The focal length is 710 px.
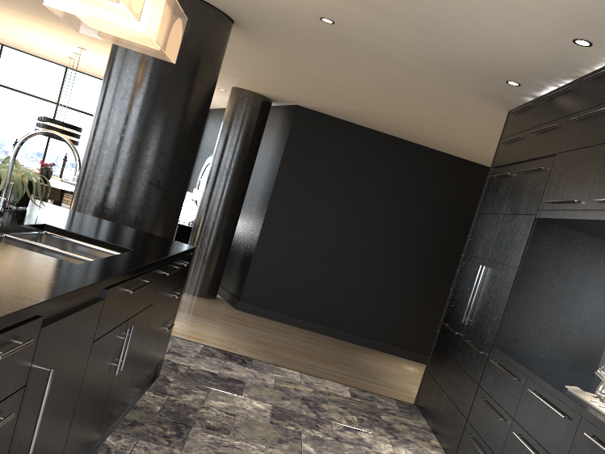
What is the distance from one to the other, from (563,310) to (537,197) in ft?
2.35

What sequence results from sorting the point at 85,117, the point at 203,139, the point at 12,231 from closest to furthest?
the point at 12,231 → the point at 203,139 → the point at 85,117

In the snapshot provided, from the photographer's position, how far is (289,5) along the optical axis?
4.90 meters

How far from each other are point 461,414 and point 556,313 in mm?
883

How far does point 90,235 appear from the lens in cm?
347

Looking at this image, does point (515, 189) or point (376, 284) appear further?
point (376, 284)

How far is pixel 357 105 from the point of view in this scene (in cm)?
790

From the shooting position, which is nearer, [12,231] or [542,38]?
[12,231]

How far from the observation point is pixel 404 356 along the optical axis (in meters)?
9.32

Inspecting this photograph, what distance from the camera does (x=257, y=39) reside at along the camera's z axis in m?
6.25

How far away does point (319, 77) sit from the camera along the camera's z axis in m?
7.05

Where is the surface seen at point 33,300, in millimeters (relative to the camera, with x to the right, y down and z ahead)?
(-664, 185, 1796)

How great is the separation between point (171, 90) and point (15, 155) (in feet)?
8.73

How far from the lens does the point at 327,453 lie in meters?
3.89

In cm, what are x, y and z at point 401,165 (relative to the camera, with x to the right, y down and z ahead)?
(127, -79, 929)

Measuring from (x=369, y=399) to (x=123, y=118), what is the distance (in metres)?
2.80

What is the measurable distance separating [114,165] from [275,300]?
4279 mm

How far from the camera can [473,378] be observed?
4450 mm

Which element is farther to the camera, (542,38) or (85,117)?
(85,117)

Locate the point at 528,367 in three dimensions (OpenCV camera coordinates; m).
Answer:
(1.21, 0.75, 3.71)

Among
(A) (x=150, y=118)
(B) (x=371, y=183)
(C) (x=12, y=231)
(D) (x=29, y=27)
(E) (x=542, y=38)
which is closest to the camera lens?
(C) (x=12, y=231)

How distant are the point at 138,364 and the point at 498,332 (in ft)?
7.10

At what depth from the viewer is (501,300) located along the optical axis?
4.40 metres
